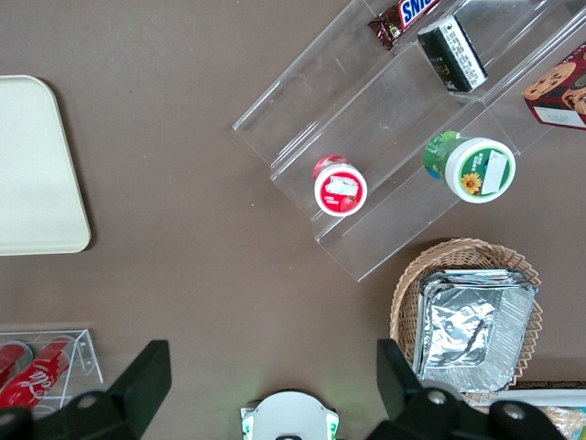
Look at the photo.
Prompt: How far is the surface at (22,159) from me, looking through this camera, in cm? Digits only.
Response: 52.3

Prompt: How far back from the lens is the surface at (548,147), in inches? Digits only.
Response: 20.6

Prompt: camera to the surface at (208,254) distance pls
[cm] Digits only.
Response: 58.0

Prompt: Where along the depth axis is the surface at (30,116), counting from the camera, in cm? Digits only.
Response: 50.2

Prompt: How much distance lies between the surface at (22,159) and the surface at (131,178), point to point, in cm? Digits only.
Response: 16.1

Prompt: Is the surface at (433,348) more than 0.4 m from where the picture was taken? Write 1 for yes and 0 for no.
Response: 1

